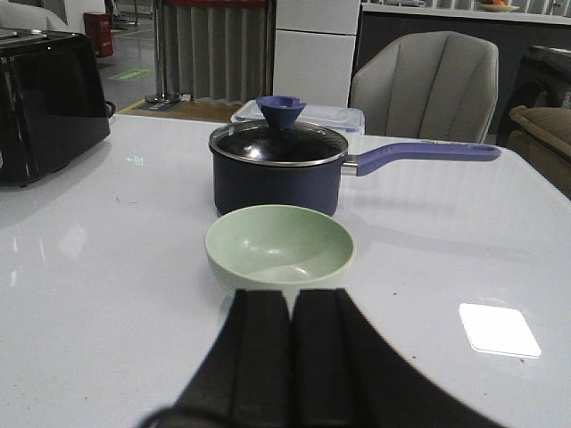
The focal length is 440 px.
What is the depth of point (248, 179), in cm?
49.3
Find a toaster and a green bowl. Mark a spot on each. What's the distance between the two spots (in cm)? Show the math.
Toaster: pixel (54, 119), depth ~ 61.1 cm
Green bowl: pixel (288, 249), depth ~ 45.9 cm
Gap in the image plane ~ 35.9 cm
Depth gap = 61.1 - 45.9 = 15.2 cm
Total distance = sqrt(gap in the image plane**2 + depth gap**2) = sqrt(35.9**2 + 15.2**2) = 39.0 cm
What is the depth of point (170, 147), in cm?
76.9
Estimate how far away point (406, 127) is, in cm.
158.1
